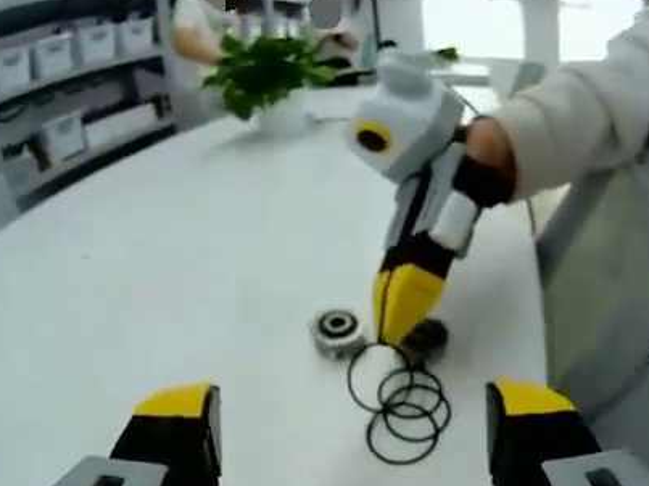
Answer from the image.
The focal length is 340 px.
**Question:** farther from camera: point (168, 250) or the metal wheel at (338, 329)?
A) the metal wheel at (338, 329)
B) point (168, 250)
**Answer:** B

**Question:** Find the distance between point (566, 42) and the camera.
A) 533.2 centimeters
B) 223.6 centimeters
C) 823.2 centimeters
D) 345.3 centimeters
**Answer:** D

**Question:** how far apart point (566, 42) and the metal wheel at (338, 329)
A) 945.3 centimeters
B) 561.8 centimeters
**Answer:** B

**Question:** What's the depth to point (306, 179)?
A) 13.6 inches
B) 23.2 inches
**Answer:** B

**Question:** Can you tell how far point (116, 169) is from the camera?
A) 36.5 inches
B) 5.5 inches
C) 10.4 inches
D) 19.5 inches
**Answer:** A

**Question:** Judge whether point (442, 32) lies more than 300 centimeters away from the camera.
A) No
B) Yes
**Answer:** B

